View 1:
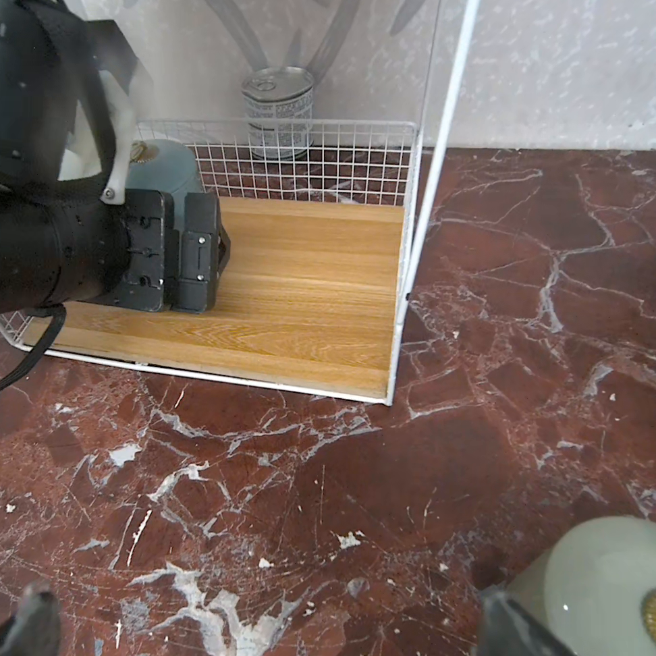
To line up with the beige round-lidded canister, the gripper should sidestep right.
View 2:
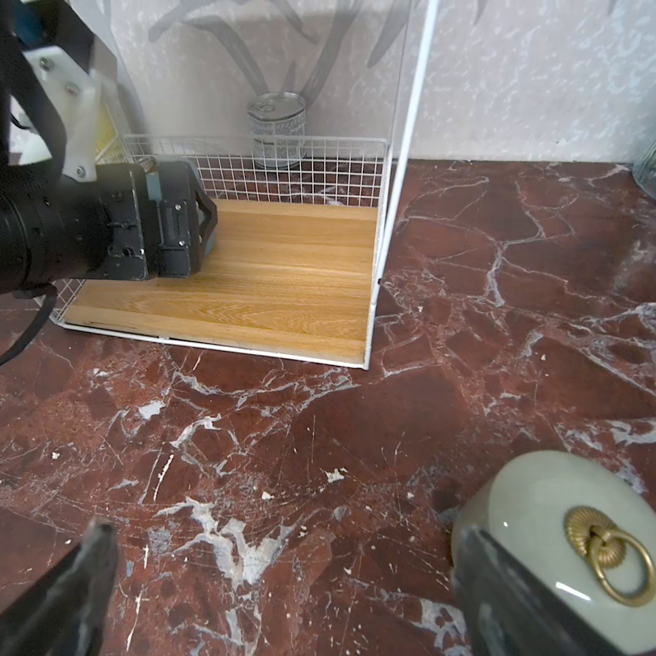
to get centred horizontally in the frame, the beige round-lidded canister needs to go left.
